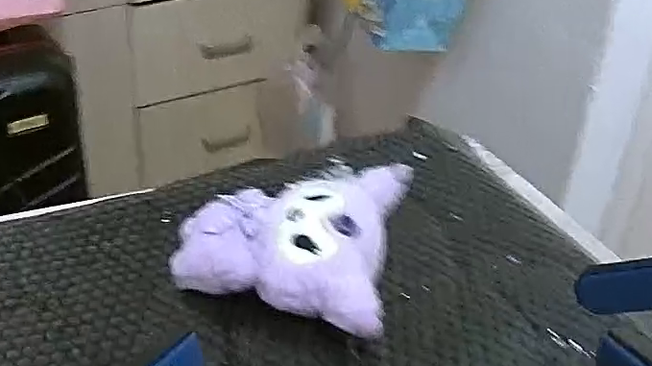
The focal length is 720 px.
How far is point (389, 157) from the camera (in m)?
0.441
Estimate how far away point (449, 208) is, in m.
0.409
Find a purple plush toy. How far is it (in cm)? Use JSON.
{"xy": [311, 248], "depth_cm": 31.5}
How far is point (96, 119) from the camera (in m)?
1.119
